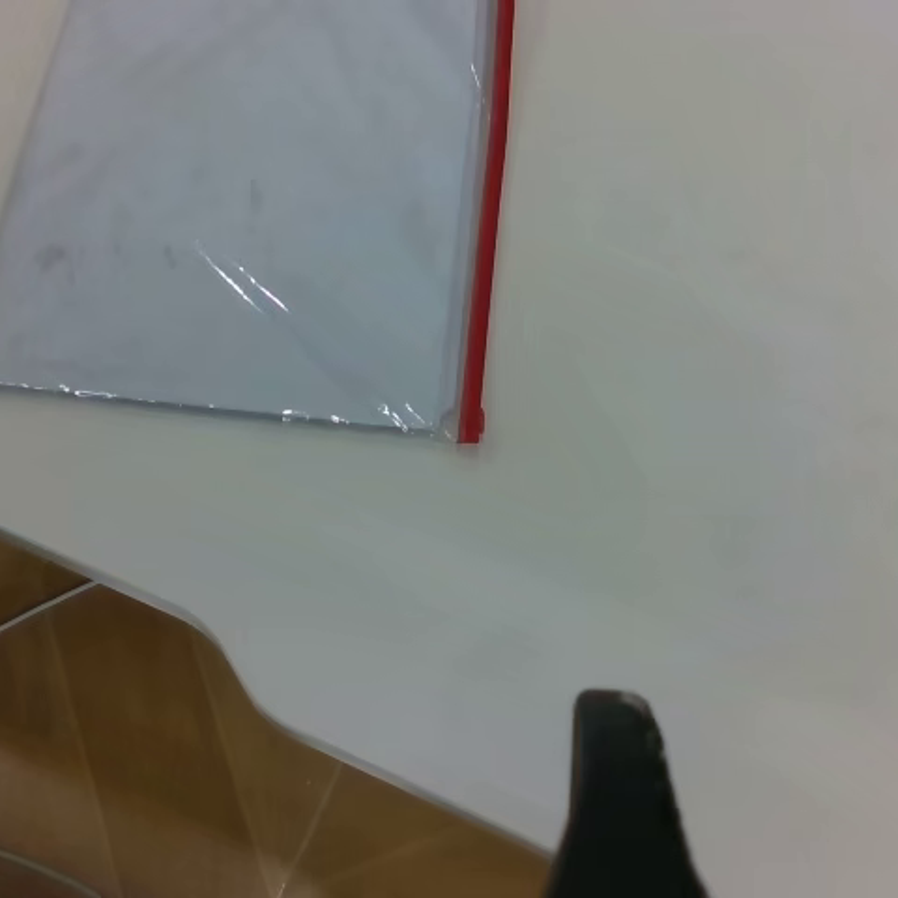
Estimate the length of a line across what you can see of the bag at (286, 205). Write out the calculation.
Physical size ≈ 22.7 cm
Opposite edges: (12, 181), (484, 223)
Apparent size = √((484 - 12)² + (223 - 181)²) = 474 px
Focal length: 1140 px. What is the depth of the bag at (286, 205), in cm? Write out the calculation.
Depth = focal length · physical size / apparent size = 1140 · 22.7 / 474 = 54.6 cm
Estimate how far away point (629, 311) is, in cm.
53.1
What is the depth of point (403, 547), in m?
0.479
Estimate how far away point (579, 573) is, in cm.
47.6
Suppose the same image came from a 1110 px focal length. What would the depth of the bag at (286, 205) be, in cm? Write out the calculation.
Depth = focal length · physical size / apparent size = 1110 · 22.7 / 474 = 53.2 cm
